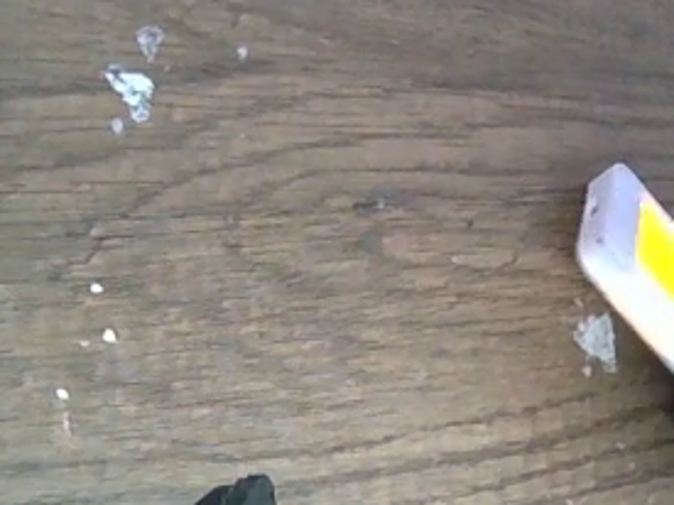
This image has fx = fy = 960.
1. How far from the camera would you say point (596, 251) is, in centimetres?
28.3 cm
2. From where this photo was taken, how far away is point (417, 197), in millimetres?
288 mm
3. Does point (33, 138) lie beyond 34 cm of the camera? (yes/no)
No
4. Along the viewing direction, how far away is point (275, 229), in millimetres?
269 mm
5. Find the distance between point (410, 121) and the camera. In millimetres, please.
291 mm
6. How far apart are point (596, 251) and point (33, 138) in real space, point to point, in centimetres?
15.7 cm
